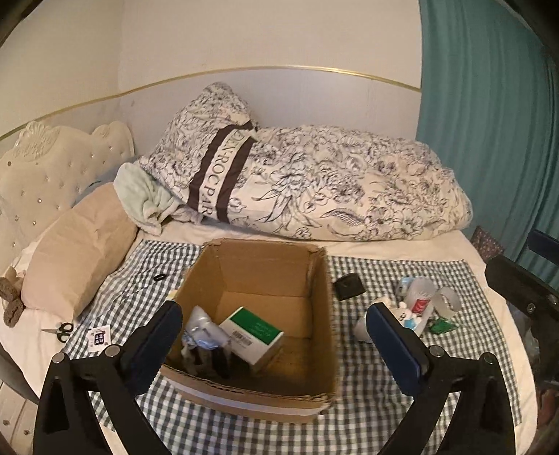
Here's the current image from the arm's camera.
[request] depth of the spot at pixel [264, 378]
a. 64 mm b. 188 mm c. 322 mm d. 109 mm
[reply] c
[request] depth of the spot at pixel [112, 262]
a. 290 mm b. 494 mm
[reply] b
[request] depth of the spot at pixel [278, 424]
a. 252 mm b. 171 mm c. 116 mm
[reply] a
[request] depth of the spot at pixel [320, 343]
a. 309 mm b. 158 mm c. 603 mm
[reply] a
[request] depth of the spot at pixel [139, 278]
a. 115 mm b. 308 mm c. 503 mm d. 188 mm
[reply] c
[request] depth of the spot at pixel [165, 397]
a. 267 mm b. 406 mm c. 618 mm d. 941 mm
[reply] a
